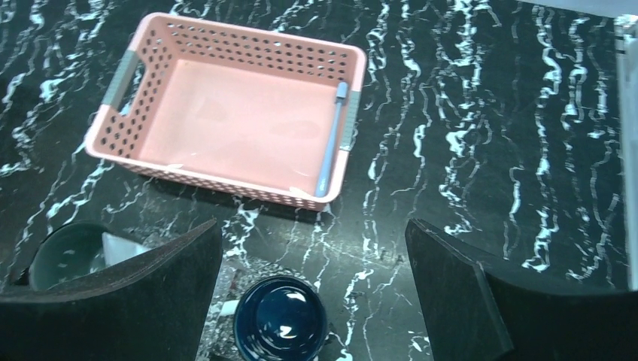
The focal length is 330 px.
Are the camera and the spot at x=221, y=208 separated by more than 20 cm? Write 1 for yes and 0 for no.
1
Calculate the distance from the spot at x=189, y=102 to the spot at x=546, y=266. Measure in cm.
About 53.5 cm.
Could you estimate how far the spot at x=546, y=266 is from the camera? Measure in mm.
About 413 mm.
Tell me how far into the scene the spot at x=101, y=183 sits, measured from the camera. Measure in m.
About 0.440 m.
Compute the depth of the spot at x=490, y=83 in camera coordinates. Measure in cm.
About 49.7 cm.
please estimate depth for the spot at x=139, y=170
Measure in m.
About 0.410 m.
